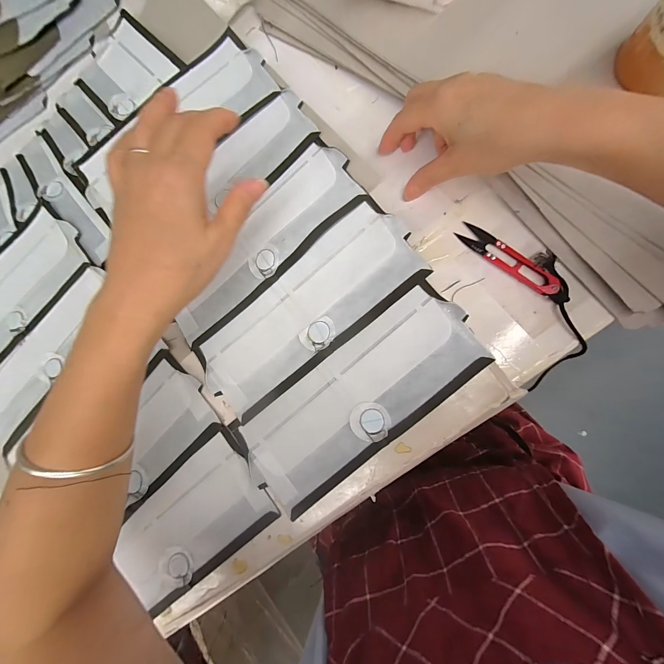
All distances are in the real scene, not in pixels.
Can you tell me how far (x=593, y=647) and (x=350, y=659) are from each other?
14.2 centimetres

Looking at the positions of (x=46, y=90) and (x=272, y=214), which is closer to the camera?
(x=272, y=214)

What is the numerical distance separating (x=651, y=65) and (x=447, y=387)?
0.301 m

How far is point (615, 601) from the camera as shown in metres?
0.163

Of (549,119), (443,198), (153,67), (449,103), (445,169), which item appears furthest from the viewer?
(153,67)

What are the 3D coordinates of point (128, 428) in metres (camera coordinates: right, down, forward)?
(-0.149, 0.071, 0.213)

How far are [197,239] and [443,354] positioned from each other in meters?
0.213

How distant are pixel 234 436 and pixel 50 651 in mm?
163

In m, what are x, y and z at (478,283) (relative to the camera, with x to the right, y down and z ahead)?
(0.143, -0.047, 0.283)

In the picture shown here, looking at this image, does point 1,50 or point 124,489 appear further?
point 1,50

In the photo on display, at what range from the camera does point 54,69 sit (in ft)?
1.243

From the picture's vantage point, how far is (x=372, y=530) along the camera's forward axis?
28.6 cm

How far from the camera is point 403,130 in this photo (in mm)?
263

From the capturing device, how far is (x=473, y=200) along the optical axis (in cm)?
28.8

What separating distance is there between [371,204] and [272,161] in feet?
0.377

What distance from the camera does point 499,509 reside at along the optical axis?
240 mm

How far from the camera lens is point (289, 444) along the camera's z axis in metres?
0.279

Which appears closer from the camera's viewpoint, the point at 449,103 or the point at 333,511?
the point at 449,103

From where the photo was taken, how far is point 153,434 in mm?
299

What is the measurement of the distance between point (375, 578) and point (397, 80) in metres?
0.465

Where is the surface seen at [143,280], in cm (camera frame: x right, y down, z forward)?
(-11.6, -3.2, 17.9)

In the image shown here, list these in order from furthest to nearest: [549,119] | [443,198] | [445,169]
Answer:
[443,198]
[445,169]
[549,119]

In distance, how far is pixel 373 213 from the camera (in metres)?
0.275
